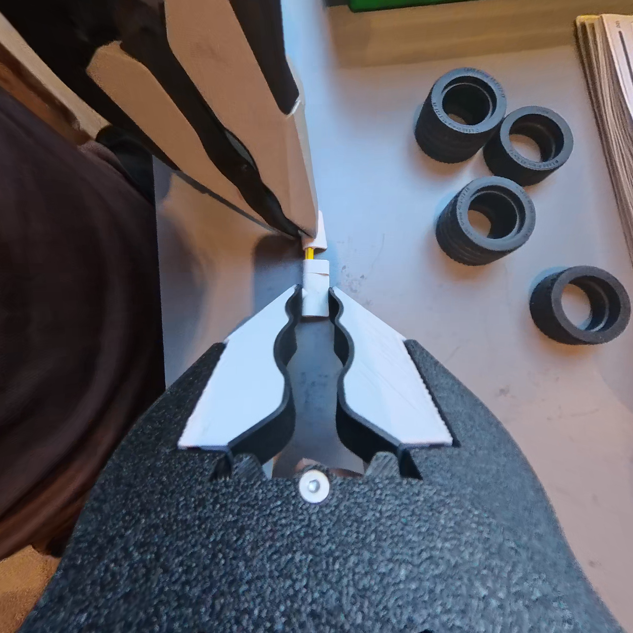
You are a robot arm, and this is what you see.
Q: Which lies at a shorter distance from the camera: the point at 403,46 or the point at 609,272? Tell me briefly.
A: Closer: the point at 609,272
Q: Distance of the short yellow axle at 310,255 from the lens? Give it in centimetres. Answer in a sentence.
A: The short yellow axle at 310,255 sits about 15.2 cm away.
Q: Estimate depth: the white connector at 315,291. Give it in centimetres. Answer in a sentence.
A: I'd say 14.8 cm.
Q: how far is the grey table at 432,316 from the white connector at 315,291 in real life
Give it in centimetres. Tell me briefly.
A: Looks like 6.9 cm.
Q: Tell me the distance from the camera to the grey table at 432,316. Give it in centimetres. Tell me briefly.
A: Approximately 15.4 cm.
